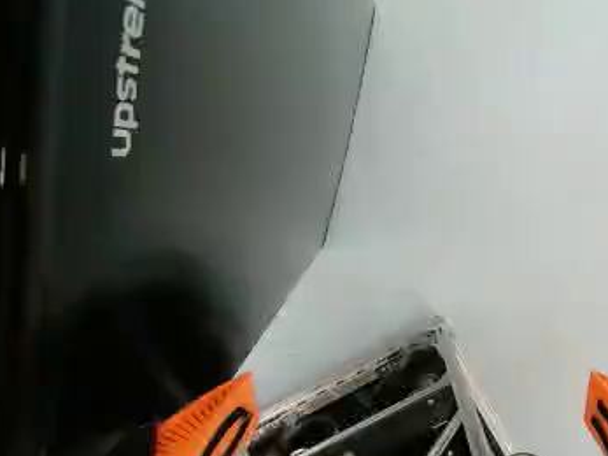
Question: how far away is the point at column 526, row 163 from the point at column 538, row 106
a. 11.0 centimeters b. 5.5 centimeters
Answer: a.

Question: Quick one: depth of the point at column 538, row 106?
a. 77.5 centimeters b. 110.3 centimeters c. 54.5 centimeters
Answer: a.

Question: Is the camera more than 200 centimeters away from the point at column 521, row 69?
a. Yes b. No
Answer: b.

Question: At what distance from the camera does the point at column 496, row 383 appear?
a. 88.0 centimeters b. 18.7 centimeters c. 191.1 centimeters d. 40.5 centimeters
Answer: a.

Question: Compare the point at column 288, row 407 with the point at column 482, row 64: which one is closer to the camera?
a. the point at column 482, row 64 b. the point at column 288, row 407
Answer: a.

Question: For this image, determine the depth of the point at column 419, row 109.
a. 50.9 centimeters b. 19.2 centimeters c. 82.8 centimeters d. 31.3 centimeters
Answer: c.

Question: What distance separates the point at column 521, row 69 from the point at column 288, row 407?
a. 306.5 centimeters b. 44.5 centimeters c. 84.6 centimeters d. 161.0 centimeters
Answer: c.

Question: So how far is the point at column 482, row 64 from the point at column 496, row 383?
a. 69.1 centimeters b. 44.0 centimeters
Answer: a.

